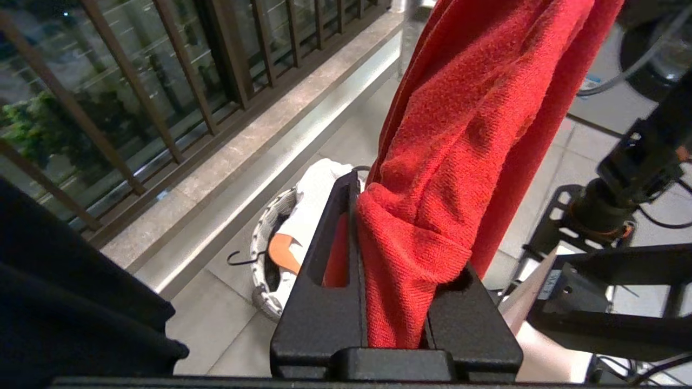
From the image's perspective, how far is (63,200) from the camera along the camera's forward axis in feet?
2.38

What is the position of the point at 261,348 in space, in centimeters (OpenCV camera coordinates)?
(-24.2, 42.6, 100.6)

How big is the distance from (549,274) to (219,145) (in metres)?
0.90

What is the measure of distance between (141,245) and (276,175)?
487mm

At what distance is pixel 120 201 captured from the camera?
87.2 cm

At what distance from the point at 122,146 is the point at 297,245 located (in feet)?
1.54

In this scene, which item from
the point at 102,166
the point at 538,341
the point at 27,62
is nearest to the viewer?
the point at 538,341

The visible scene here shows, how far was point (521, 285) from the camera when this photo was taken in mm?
489

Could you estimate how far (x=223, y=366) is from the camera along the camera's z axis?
0.97 metres

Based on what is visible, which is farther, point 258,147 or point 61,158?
point 258,147

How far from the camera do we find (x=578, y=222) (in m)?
0.64

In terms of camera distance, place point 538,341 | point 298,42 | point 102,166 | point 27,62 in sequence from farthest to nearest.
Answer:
point 298,42 > point 102,166 > point 27,62 > point 538,341

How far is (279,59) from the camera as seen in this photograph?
1.14 metres

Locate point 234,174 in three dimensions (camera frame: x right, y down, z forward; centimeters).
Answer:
(-31.8, -7.3, 100.4)

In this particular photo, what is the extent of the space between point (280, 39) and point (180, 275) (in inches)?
31.06

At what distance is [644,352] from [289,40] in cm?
113.8

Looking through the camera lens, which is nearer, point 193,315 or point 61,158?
point 61,158

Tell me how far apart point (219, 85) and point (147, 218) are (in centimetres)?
42.4

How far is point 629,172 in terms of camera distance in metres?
0.49

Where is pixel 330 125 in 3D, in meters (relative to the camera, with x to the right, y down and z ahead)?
(-0.061, -0.294, 1.370)

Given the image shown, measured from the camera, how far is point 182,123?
95.1 cm

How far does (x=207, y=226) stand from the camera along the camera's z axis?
106.6 centimetres
